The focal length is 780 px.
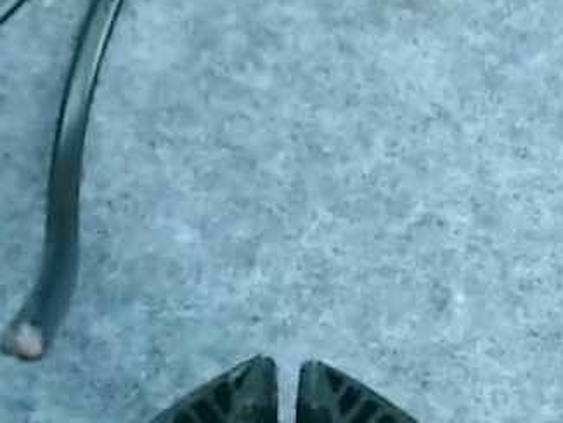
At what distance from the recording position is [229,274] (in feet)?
0.484

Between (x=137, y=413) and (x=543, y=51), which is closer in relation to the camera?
(x=137, y=413)

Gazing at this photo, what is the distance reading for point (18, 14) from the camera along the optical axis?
0.159m

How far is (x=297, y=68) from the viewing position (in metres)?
0.161

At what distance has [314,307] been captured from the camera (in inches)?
5.78

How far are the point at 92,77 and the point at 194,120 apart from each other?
0.021 meters

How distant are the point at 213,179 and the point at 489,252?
56mm

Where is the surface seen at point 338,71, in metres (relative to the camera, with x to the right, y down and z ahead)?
(0.012, -0.029, 0.161)

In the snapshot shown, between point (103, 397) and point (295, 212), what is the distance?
0.160ft

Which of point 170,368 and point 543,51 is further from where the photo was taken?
point 543,51

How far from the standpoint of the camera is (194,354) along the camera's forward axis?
0.143 meters

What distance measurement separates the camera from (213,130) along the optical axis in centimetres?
15.5

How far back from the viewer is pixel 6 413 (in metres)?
0.138

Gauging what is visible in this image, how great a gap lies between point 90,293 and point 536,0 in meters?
0.112

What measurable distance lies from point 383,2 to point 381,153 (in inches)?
1.35

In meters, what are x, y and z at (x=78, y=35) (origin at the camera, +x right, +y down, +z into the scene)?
(-0.039, -0.034, 0.158)

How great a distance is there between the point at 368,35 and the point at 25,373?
0.308 feet

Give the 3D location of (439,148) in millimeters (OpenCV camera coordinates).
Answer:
(32, -13, 158)

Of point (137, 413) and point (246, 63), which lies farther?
point (246, 63)

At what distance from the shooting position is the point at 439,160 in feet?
0.517

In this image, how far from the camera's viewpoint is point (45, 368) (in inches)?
5.53
